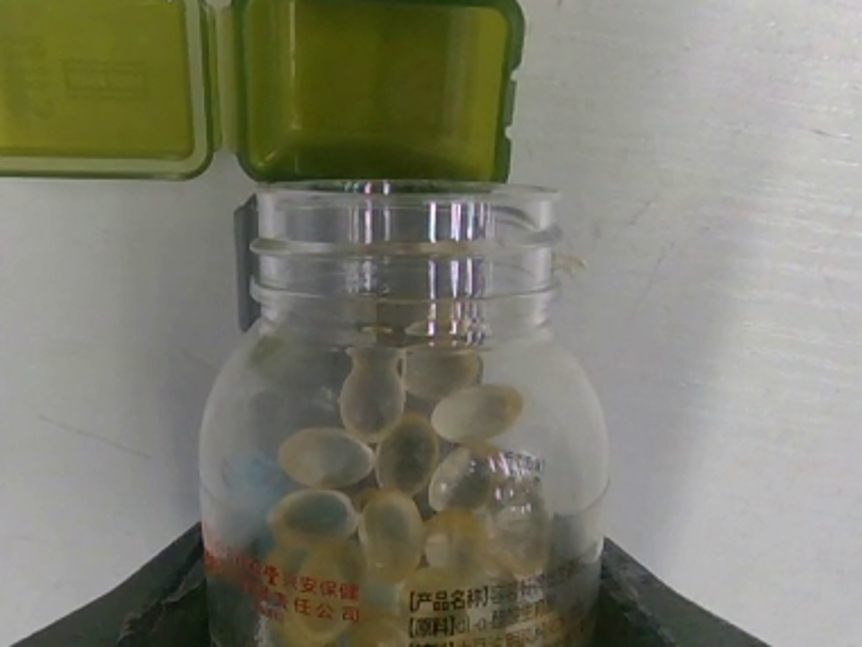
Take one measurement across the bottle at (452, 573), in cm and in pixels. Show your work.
Real size: about 4.7 cm
Edge pixels: (207, 573), (597, 573)
Apparent size = 597 - 207 = 390 px
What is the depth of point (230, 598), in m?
0.10
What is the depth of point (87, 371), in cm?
17.7
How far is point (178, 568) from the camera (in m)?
0.11
